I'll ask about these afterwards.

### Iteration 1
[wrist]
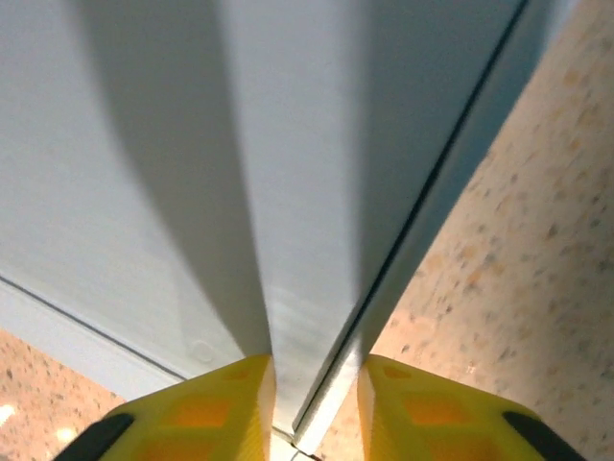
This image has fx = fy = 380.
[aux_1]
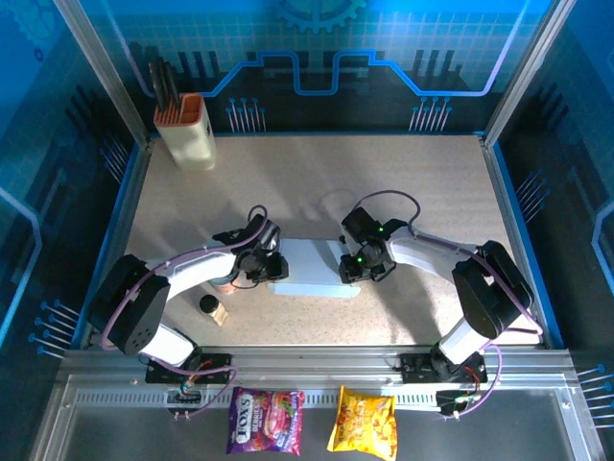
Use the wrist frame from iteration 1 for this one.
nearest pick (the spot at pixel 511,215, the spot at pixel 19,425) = the spot at pixel 511,215
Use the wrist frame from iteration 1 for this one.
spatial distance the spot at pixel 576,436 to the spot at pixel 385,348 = 6.0 cm

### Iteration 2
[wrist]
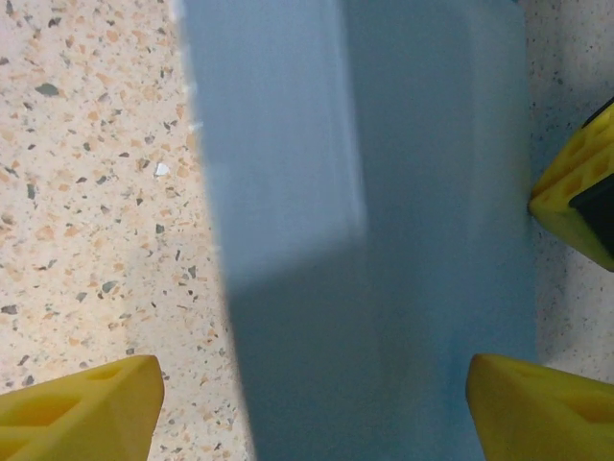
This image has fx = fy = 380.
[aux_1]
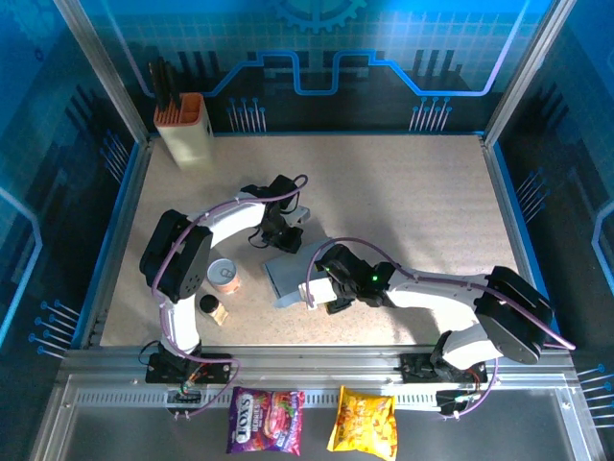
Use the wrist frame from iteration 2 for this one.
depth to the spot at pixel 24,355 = 10.6 cm
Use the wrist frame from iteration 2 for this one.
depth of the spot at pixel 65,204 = 10.8 cm
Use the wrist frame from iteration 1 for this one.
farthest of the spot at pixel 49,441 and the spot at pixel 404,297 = the spot at pixel 49,441
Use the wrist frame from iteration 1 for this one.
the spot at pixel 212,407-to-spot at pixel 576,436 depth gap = 3.8 cm
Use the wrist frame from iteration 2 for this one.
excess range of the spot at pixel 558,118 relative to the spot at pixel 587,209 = 9.7 cm
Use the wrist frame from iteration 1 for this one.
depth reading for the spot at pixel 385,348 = 11.7 cm
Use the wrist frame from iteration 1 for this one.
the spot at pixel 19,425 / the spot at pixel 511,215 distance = 23.9 cm
